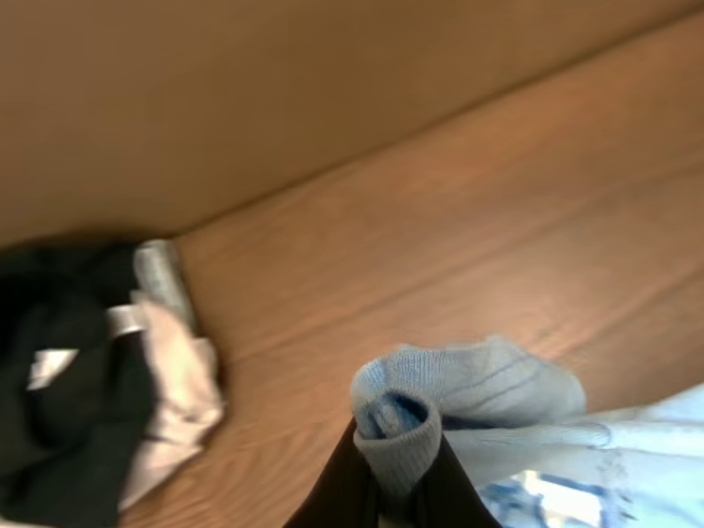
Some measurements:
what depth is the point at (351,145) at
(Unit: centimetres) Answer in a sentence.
The range from the camera to the point at (351,145) is 51.3 cm.
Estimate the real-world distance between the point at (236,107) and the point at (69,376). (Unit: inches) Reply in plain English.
Straight-line distance, the point at (236,107) to the point at (69,376): 10.0 in.
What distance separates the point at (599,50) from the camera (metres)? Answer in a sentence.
The point at (599,50) appears at a camera distance of 0.499 m.
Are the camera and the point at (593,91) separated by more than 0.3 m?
yes
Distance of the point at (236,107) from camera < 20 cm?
no
